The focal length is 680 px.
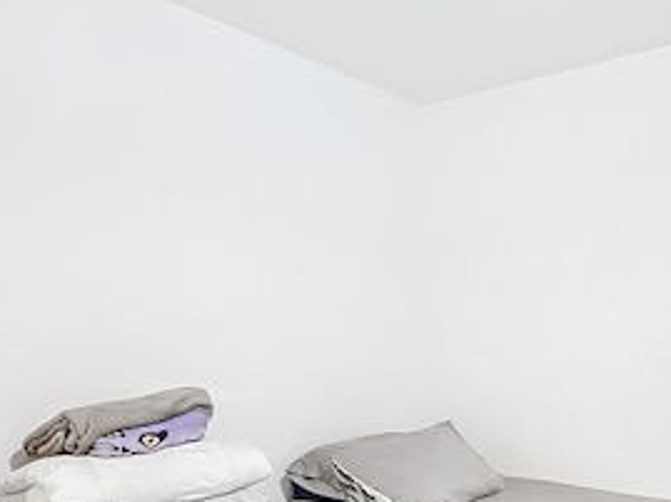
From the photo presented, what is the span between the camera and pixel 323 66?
3.03m

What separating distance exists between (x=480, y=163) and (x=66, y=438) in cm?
210

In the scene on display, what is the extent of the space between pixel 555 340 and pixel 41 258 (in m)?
1.95

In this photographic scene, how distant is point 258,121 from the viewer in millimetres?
2788

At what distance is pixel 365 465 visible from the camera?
245 centimetres

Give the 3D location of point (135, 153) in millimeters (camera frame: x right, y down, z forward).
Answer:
(-616, -301, 2438)

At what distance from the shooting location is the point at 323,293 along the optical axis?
9.61ft

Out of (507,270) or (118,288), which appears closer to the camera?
(118,288)

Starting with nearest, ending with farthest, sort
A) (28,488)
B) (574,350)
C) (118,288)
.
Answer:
(28,488), (118,288), (574,350)

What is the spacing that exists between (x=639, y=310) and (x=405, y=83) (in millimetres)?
1477

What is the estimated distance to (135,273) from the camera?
7.89 feet

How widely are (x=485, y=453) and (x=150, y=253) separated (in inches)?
67.9

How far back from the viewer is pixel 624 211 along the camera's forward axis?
2680mm

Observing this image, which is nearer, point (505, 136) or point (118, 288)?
point (118, 288)

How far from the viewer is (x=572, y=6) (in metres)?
2.37

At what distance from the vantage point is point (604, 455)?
2629 millimetres

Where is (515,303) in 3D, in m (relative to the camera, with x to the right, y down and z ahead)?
(0.84, 0.25, 3.02)

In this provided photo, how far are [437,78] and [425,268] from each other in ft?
2.96

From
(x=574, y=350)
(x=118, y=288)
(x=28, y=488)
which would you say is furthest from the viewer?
(x=574, y=350)

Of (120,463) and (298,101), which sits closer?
(120,463)

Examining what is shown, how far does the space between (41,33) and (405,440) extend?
1824 mm

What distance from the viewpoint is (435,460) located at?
101 inches

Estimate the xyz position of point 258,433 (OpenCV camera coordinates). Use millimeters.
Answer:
(-269, 701, 2630)
